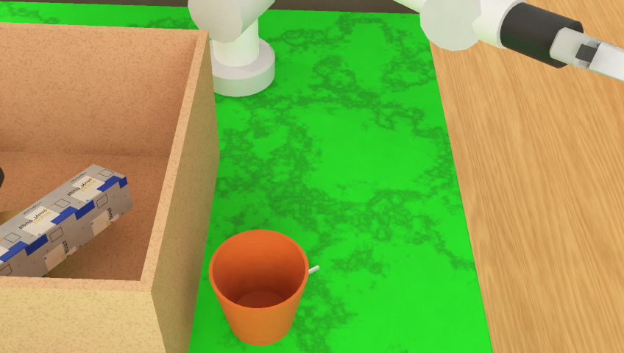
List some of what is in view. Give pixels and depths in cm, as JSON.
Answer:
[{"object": "cup", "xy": [259, 284], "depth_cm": 62.8}]

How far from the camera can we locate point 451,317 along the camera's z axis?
2.052ft

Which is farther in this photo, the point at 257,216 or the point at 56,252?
the point at 257,216

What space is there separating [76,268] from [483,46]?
1.86m

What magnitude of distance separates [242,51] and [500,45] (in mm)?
303

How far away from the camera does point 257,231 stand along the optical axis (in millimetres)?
590

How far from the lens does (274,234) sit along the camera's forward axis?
0.59 m

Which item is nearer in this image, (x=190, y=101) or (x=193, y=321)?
(x=190, y=101)

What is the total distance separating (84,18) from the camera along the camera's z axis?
947 millimetres

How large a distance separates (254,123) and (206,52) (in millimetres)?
182

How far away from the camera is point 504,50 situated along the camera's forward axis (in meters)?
2.22

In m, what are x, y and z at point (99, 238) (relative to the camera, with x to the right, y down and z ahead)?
(-0.215, 0.063, 0.672)

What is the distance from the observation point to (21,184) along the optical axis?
720 millimetres

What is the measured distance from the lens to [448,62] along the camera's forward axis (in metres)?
2.17

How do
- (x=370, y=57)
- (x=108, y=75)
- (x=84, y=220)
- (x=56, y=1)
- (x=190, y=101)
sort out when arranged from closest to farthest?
(x=190, y=101), (x=84, y=220), (x=108, y=75), (x=370, y=57), (x=56, y=1)

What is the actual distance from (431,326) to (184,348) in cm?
22.6

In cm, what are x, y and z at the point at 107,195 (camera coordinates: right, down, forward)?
(-19.2, 1.8, 62.4)

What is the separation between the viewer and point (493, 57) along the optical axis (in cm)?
219.3
